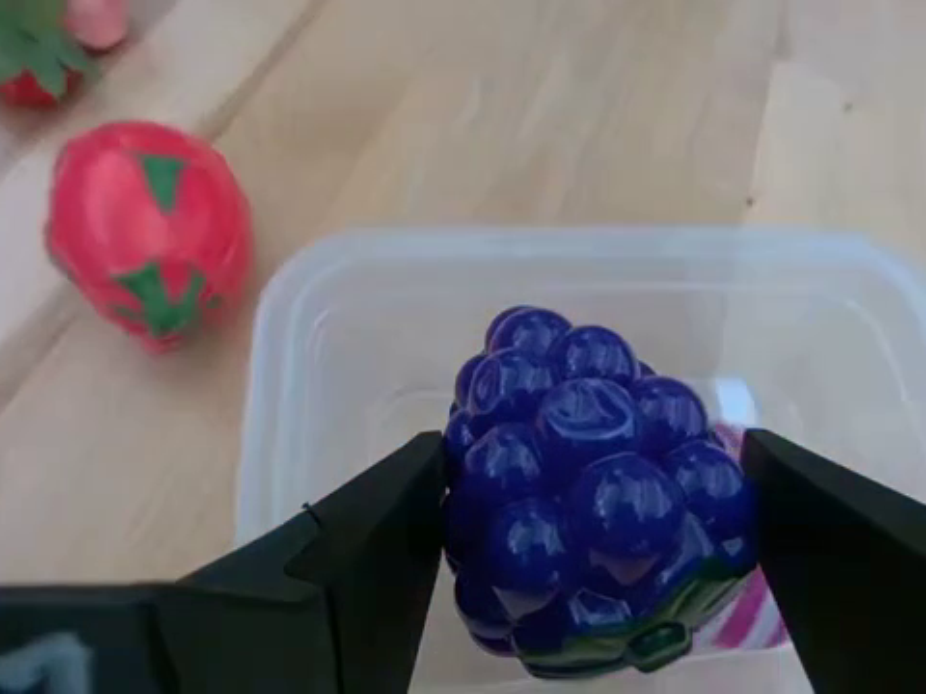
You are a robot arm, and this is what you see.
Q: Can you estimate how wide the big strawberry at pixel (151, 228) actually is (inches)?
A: 1.8 inches wide.
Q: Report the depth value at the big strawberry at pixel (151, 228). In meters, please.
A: About 0.146 meters.
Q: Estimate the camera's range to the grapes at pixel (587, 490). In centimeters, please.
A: Close to 7.5 centimeters.
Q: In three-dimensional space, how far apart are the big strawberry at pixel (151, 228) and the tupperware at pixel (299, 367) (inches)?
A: It's about 2.1 inches.
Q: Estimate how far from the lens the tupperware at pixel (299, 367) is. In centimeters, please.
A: Roughly 13.2 centimeters from the viewpoint.
